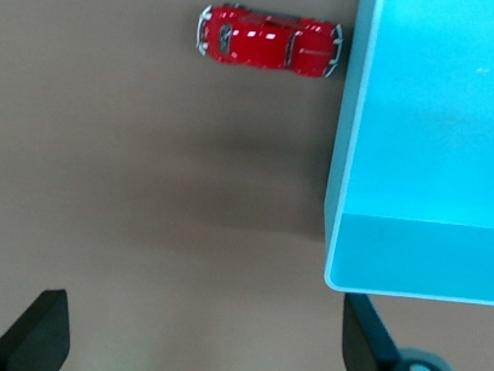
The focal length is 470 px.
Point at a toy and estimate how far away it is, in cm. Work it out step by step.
Location: (236, 35)
Edge pixels: (198, 29), (339, 51)
Apparent size = sqrt((339 - 198)**2 + (51 - 29)**2) = 143 px
True size ~ 11.5 cm
Distance from the camera = focal length * true size / apparent size = 470 * 11.5 / 143 = 37.8 cm
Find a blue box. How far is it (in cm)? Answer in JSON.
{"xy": [475, 190], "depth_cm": 43.2}
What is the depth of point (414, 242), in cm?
41.8
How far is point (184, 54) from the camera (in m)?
0.40
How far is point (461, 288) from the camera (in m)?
0.37
